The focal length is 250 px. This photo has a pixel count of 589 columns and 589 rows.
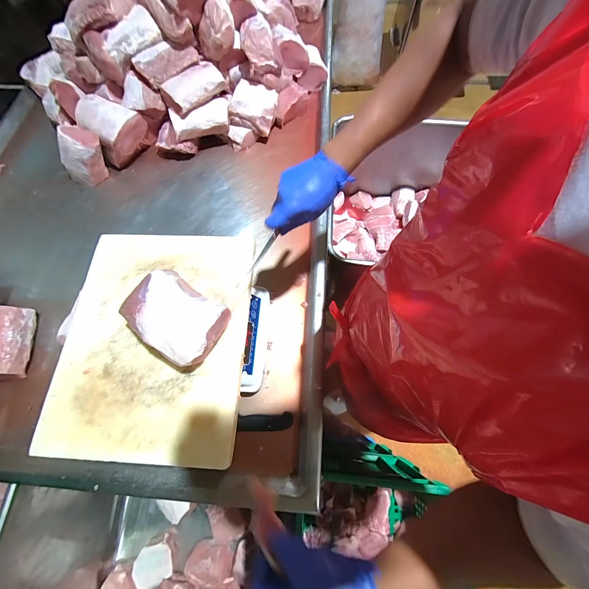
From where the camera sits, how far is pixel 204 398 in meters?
0.394

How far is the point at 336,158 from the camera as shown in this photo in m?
0.360

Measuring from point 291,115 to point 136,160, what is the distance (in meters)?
0.533

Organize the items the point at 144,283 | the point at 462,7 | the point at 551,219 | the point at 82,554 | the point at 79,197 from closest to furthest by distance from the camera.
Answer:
1. the point at 551,219
2. the point at 462,7
3. the point at 144,283
4. the point at 79,197
5. the point at 82,554

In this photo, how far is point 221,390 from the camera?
0.398 metres

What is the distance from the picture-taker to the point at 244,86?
77.7cm

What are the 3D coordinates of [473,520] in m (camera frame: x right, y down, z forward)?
(0.229, 0.289, 0.324)

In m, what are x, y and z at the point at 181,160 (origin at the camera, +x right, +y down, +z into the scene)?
(-0.368, -0.438, 0.826)

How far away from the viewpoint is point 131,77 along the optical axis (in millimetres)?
738

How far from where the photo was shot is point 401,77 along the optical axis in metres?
0.323

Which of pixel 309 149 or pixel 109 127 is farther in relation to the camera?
pixel 309 149

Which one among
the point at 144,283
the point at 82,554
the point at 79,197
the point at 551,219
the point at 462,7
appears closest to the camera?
the point at 551,219

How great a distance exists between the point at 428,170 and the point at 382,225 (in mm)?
354

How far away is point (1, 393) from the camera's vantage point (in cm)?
60.9

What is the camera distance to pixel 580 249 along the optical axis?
0.127 metres

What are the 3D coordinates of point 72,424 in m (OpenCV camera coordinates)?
(-0.339, 0.198, 0.387)

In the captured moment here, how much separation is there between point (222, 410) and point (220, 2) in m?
1.052

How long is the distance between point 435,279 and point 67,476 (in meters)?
0.739

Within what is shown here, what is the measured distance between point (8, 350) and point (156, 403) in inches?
18.22

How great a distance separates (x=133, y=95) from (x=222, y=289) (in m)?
0.736

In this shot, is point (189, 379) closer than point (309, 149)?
Yes

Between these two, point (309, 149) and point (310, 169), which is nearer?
point (310, 169)

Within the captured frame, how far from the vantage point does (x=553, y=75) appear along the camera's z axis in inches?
5.25
